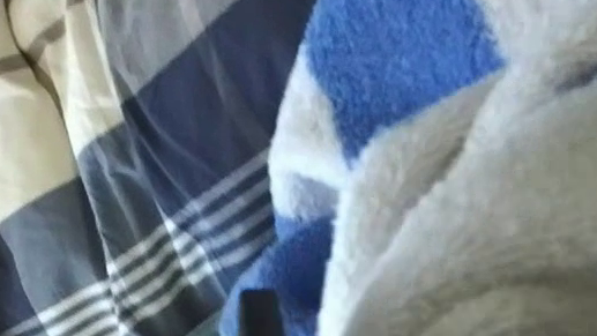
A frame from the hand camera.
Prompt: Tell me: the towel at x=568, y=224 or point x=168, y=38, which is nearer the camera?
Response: The nearer one is the towel at x=568, y=224.

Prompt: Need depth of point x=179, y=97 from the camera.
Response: 0.373 meters or so.

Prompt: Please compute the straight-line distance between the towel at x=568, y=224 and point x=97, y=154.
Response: I'd say 0.308 meters.

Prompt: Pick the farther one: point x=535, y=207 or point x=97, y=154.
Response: Farther: point x=97, y=154

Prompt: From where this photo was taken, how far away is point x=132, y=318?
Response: Its depth is about 0.418 meters.

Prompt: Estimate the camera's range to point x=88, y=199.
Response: Around 0.411 meters.

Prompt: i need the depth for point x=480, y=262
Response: Around 0.128 meters.

